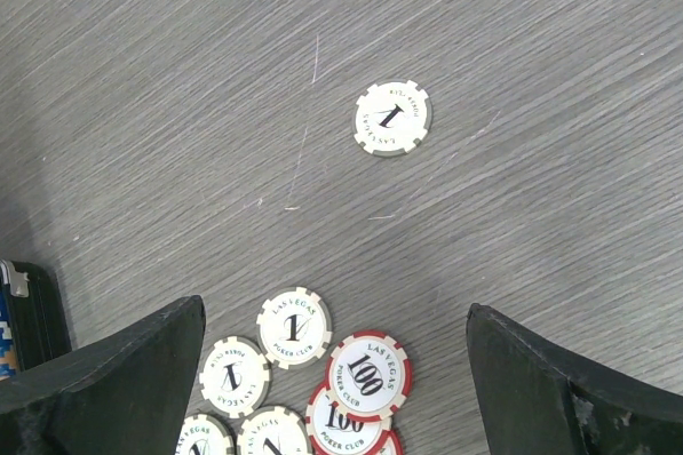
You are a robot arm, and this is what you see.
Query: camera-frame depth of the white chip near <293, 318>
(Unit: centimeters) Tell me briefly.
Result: 24.1 centimetres or so.
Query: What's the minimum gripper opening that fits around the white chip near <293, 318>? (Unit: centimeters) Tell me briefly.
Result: 3.8 centimetres, roughly.
